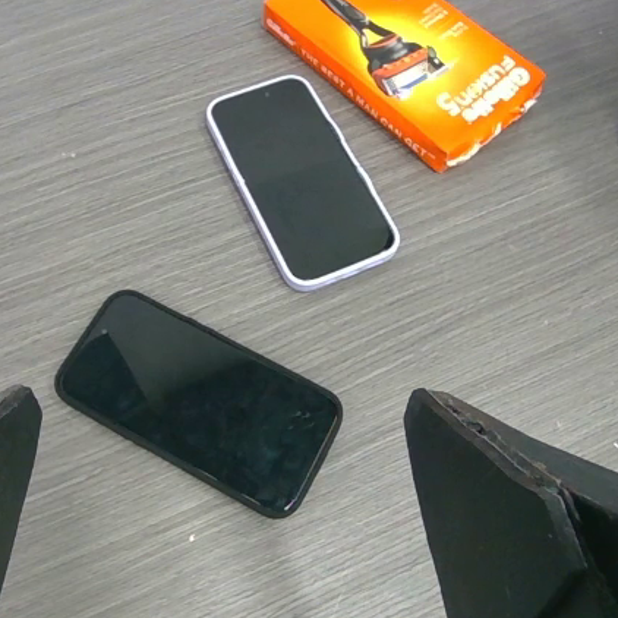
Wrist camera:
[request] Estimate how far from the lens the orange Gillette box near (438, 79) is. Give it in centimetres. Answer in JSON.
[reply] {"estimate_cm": 42.2}
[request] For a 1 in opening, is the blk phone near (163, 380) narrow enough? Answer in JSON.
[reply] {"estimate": false}
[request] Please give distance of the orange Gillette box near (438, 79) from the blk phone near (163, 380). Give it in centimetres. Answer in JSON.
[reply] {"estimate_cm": 27.1}
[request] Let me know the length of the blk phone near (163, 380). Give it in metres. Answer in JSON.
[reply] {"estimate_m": 0.151}
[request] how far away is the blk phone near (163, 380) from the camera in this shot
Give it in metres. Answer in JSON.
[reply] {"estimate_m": 0.352}
